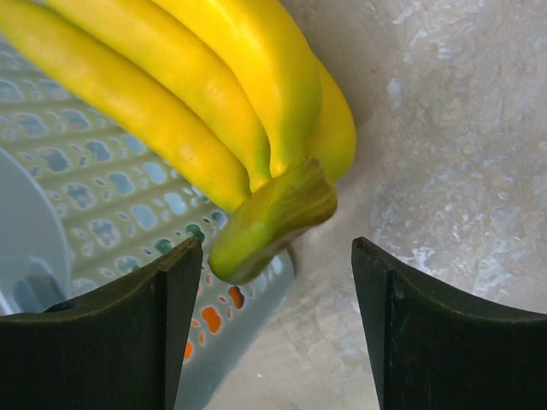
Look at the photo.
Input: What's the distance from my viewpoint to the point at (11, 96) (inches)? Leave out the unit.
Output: 6.5
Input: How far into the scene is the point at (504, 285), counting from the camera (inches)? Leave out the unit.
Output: 7.3
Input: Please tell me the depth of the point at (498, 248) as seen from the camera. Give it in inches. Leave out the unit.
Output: 7.1
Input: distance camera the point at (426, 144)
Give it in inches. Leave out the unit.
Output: 7.2
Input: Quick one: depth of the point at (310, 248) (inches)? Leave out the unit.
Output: 9.8
